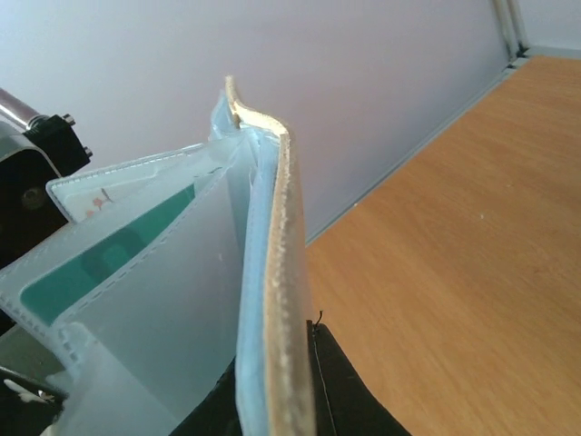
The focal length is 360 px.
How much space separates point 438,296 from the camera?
0.470m

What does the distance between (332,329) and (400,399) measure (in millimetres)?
144

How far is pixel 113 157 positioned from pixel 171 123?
0.109 m

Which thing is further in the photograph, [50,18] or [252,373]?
[50,18]

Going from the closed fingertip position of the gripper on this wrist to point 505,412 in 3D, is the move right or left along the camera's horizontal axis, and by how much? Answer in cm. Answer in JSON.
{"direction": "right", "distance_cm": 21.7}

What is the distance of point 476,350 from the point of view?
1.325ft

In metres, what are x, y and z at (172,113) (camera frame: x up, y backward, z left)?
(0.163, -0.573, 0.185)

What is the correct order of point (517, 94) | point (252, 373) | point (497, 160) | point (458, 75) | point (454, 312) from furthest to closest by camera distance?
1. point (458, 75)
2. point (517, 94)
3. point (497, 160)
4. point (454, 312)
5. point (252, 373)

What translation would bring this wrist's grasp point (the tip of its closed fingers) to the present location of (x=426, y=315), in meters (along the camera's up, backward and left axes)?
(-0.097, -0.369, -0.180)

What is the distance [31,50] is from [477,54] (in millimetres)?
754

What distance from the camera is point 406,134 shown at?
2.395 ft

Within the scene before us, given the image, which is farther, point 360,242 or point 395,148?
point 395,148

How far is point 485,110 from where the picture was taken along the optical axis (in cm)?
63.0

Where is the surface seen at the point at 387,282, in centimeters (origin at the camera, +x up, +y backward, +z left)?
(-9.9, -53.3, -14.8)

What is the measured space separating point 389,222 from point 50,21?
0.571 meters

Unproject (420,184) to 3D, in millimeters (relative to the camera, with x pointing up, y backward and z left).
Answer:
(52, -613, -228)

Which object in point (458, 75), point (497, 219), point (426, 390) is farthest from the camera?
point (458, 75)

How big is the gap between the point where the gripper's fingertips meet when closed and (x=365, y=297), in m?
0.468

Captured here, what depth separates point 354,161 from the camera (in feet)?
2.371

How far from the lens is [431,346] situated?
17.19 inches

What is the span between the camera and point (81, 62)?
0.500 meters

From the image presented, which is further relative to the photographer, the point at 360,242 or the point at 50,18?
the point at 360,242

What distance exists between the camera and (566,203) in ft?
1.455

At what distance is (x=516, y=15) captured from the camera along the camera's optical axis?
0.654m

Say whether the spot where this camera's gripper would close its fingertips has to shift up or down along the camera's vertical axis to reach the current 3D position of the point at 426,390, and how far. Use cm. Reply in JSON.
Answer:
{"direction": "down", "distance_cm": 16.9}

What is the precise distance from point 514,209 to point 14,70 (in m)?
0.705

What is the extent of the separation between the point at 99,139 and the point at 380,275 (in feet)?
1.597
